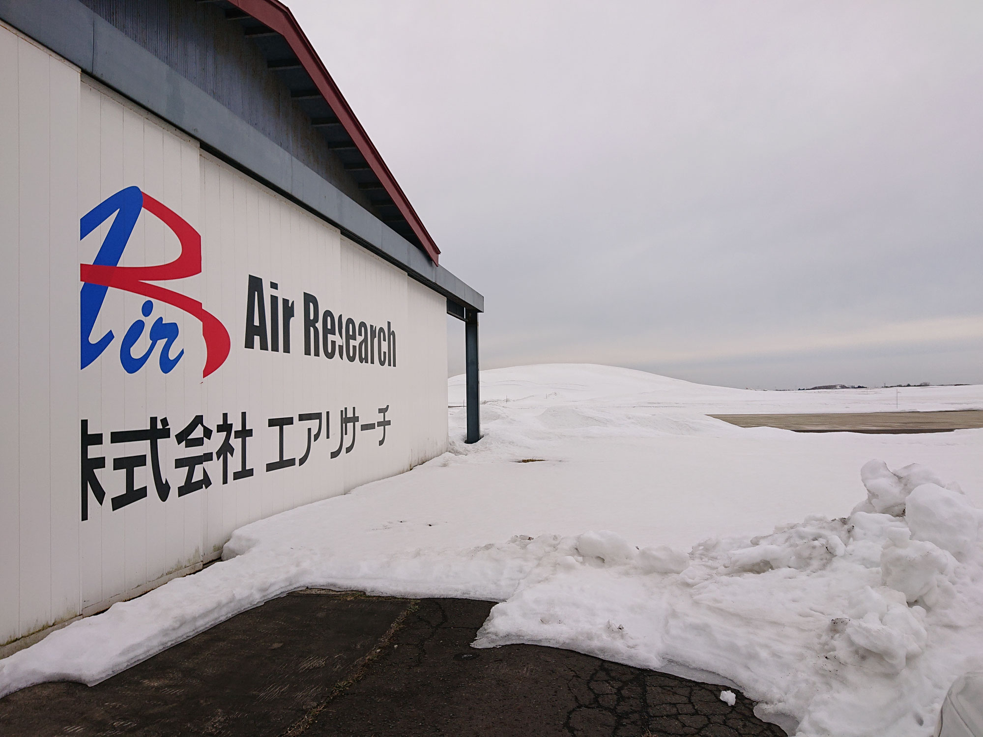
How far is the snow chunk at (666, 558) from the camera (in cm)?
414.5
